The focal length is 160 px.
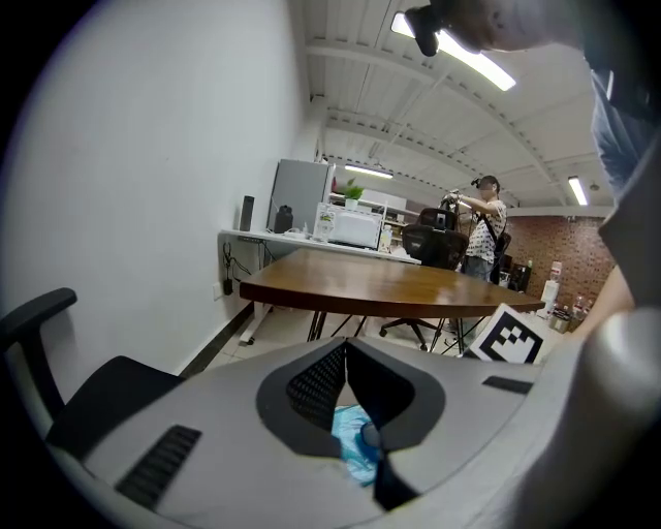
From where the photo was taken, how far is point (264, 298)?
0.21 meters

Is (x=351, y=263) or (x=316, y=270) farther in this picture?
(x=351, y=263)

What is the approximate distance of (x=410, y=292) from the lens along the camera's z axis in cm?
29.8

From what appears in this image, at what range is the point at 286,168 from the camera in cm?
133.3

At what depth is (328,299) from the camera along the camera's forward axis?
0.719 feet

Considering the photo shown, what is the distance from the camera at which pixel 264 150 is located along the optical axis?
1006mm

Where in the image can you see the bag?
[353, 439]

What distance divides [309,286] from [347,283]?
8.4cm

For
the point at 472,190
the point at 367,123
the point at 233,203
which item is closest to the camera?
the point at 233,203

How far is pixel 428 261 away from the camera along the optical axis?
1140 millimetres

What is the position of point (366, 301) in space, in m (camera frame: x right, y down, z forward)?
(0.038, 0.061, 0.227)

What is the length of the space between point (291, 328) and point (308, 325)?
6.10 inches

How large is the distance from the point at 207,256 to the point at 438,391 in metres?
0.98

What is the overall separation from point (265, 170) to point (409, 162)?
10.941 feet

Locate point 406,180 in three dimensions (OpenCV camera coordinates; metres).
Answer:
(1.784, -2.166, 3.796)

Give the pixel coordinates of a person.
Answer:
(485, 222)

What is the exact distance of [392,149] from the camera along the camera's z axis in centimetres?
276.2

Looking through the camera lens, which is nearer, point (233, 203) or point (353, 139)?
point (233, 203)

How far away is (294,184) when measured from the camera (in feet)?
4.48
